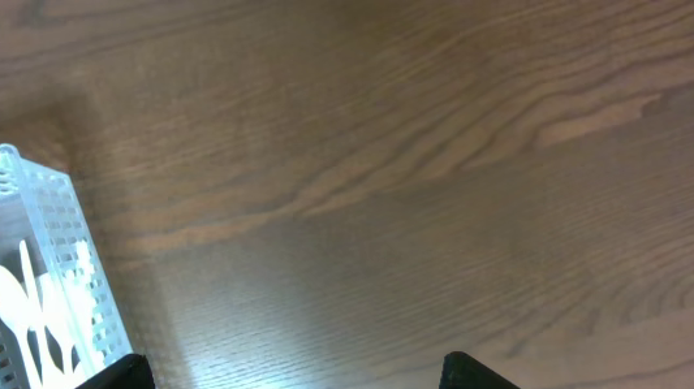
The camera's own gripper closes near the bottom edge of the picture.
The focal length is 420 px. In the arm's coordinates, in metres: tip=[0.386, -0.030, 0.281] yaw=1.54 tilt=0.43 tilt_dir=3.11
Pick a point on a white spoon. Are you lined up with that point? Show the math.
White spoon: at (11, 301)
Going straight down, the gripper lands at: (290, 272)
Error right in the image: about -0.248 m
Error up in the image: about -0.028 m
Image right, in the arm's axes = (cos(yaw), sin(yaw)) = (cos(1.54), sin(1.54)) = (0.031, 1.000)
Image up, in the arm's axes = (-sin(yaw), cos(yaw)) = (-1.000, 0.031)
Move = error right * image right + error up * image up = -0.248 * (0.031, 1.000) + (-0.028) * (-1.000, 0.031) = (0.020, -0.249) m
New position = tip + move = (0.386, -0.030) + (0.020, -0.249) = (0.406, -0.279) m
Length of the move = sqrt(0.020^2 + (-0.249)^2) = 0.250 m
Lined up (within 0.02 m)? 0.250 >= 0.02, so no
